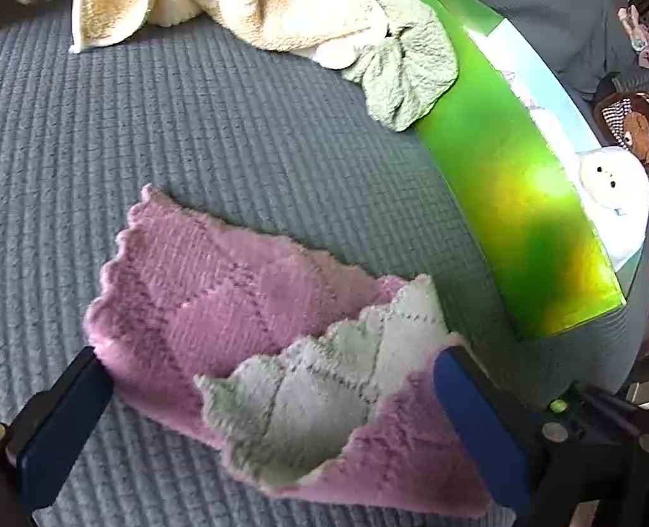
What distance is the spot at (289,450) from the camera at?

4.5 in

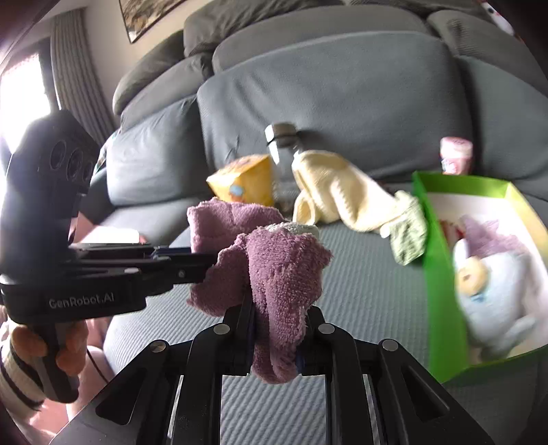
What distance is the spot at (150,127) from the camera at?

23.6 in

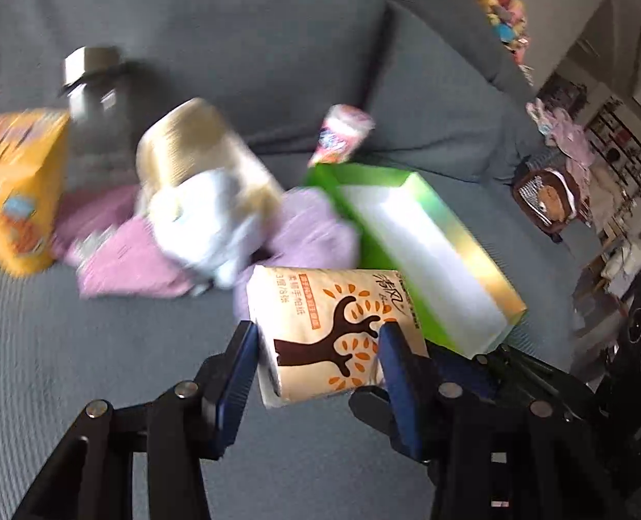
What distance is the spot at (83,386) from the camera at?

6.9 in

